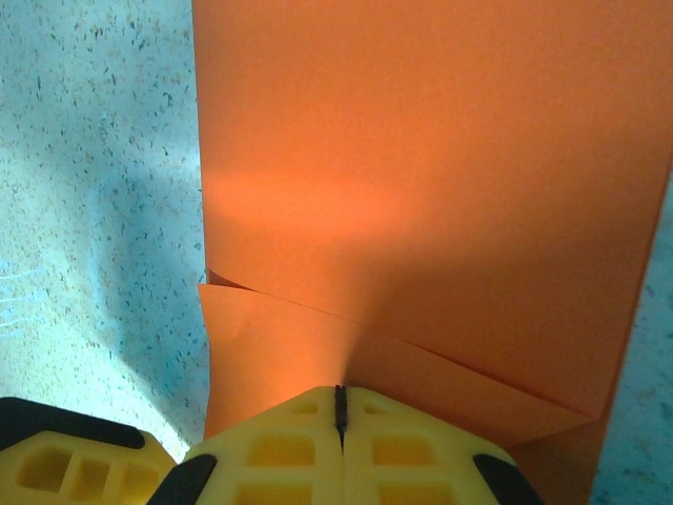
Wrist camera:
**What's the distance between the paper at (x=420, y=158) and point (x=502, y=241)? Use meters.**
Approximately 0.021 meters.

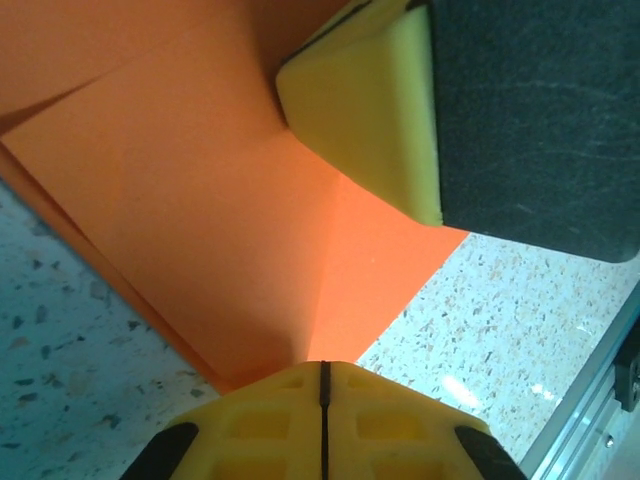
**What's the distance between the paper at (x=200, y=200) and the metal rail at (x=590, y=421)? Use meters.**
Approximately 0.331 meters.

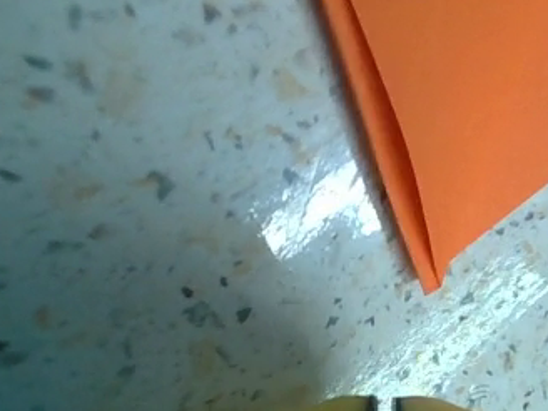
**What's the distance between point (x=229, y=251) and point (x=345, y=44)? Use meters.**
Approximately 0.030 meters.

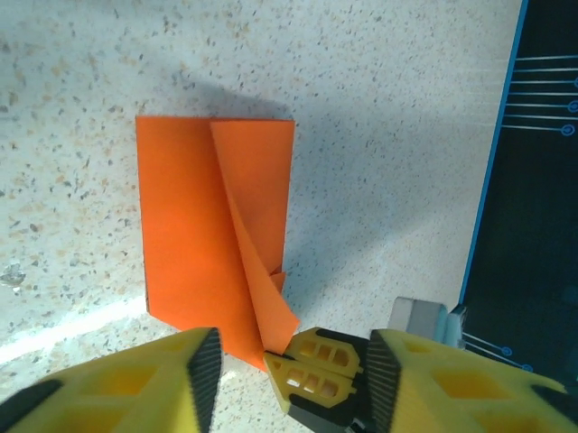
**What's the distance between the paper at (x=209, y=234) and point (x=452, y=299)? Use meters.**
Approximately 0.583 meters.

